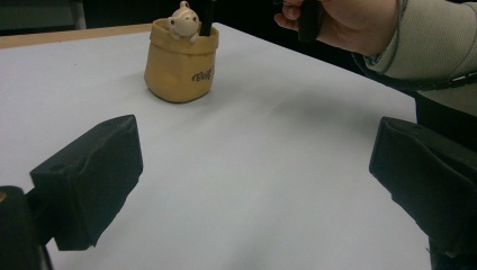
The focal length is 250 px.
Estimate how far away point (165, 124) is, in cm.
25.6
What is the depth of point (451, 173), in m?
0.062
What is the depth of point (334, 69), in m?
0.546
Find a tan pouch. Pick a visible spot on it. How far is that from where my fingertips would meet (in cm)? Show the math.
Where the fingertips would meet: pixel (260, 139), depth ≈ 11.2 cm
Tan pouch: pixel (181, 59), depth ≈ 26.1 cm
Ahead = object depth − fingertip depth = 26.1 − 11.2 = 14.9 cm
Right of the fingertips ≈ -7.1 cm
Down from the fingertips ≈ -8.4 cm
Distance = √(ahead² + right² + down²) = √(14.9² + (-7.1)² + (-8.4)²) = 18.5 cm
